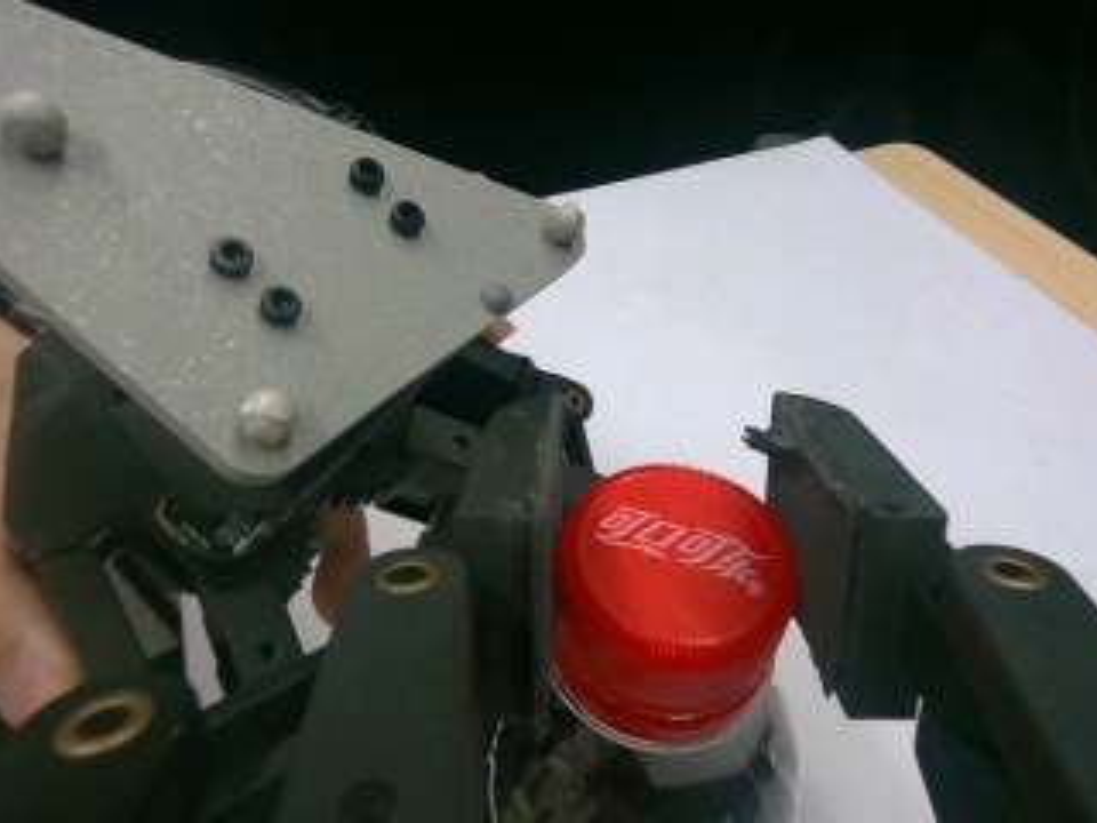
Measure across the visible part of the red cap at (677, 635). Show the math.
Actual span ≈ 4.0 cm
Opposite edges: (677, 468), (677, 745)
Apparent span = 745 - 468 = 277 px
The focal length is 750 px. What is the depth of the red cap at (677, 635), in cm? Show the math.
Distance from the camera = focal length × actual span / apparent span = 750 × 4.0 / 277 = 10.8 cm
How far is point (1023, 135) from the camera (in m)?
1.475
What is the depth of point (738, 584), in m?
0.103
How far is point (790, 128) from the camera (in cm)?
160.5
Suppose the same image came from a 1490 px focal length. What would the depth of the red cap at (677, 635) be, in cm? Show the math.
Distance from the camera = focal length × actual span / apparent span = 1490 × 4.0 / 277 = 21.5 cm
